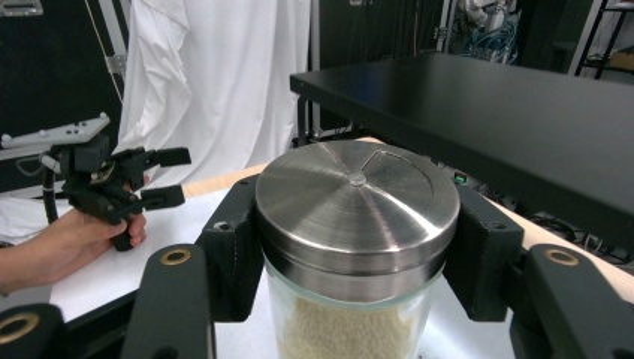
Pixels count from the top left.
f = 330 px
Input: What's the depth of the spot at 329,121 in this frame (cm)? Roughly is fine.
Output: It's 211 cm away.
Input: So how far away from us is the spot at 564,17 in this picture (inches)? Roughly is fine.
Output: It's roughly 71 in from the lens.
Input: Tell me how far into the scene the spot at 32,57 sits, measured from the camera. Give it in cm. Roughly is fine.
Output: Around 133 cm.
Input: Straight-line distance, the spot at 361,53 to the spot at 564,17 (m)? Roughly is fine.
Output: Estimated: 1.15 m.
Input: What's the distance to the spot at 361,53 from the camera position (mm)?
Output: Depth: 1962 mm.
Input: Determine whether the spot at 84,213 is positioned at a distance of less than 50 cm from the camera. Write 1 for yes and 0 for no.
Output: 1
